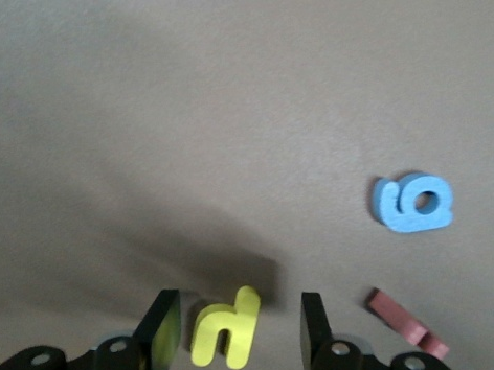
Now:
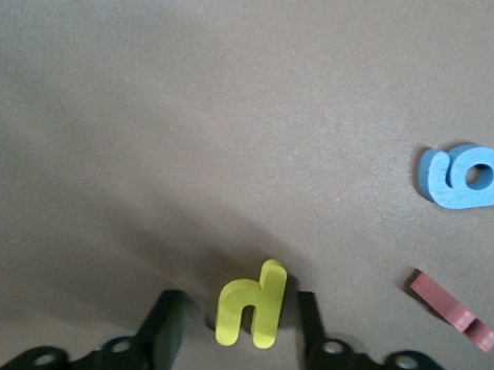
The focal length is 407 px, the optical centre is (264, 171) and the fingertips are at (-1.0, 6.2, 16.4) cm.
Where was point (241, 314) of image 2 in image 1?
[216, 337]
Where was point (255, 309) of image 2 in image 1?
[230, 333]
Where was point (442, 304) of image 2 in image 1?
[397, 320]
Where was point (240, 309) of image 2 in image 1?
[215, 333]
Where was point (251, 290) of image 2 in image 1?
[226, 314]
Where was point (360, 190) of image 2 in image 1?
[320, 218]
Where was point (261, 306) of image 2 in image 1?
[235, 329]
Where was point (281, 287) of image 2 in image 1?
[254, 311]
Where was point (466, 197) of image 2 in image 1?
[415, 221]
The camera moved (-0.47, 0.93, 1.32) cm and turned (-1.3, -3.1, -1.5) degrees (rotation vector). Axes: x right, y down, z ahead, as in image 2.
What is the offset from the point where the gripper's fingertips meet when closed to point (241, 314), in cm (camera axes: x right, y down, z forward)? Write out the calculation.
Same point in image 1: (216, 337)
Lens distortion: small
Corrected for the turn = (216, 337) rotated by (1.3, 3.1, 1.5) degrees = (234, 325)
Parallax in y = 325 - 314 = 11 px
Pixels from centre = 325 - 171 = 154 px
Depth = (focal length × move down - pixels from centre × move ahead) / parallax = (407 × 0.93 - 154 × 1.32) / 11 = (378.51 - 203.28) / 11 = 175.23 / 11 = 15.9 cm
Right of the camera = (x - centre x) × depth / focal length = (241 - 264) × 15.9 / 407 = -0.9 cm
Down from the camera = (y - centre y) × depth / focal length = (314 - 171) × 15.9 / 407 = 5.6 cm
Offset = (right, down, depth) - fingertips = (-0.9, 5.6, 15.9) - (-1.0, 6.2, 16.4) = (0.1, -0.6, -0.5) cm
Would the fingertips close on that exact spot? yes
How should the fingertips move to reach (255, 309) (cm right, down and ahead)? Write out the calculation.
Same point in image 1: (230, 333)
Lens distortion: small
Corrected for the turn = (230, 333) rotated by (1.3, 3.1, 1.5) degrees = (248, 321)
Parallax in y = 321 - 309 = 12 px
Pixels from centre = 321 - 171 = 150 px
Depth = (focal length × move down - pixels from centre × move ahead) / parallax = (407 × 0.93 - 150 × 1.32) / 12 = (378.51 - 198) / 12 = 180.51 / 12 = 15.0 cm
Right of the camera = (x - centre x) × depth / focal length = (255 - 264) × 15.0 / 407 = -0.3 cm
Down from the camera = (y - centre y) × depth / focal length = (309 - 171) × 15.0 / 407 = 5.1 cm
Offset = (right, down, depth) - fingertips = (-0.3, 5.1, 15.0) - (-1.0, 6.2, 16.4) = (0.7, -1.1, -1.4) cm
Would the fingertips close on that exact spot? maybe
